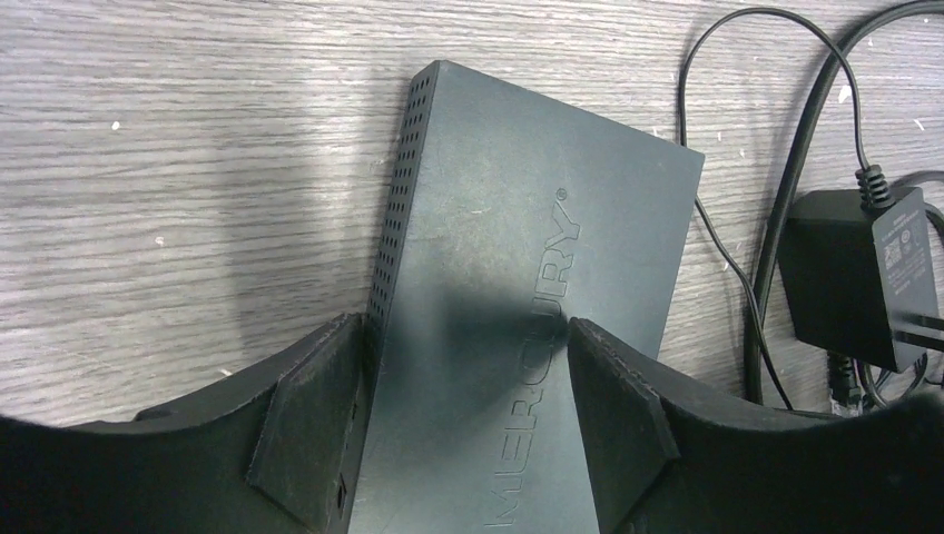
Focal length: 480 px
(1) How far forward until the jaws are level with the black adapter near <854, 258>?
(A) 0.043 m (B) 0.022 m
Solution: (A)
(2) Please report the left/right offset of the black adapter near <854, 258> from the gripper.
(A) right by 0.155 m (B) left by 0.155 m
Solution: (A)
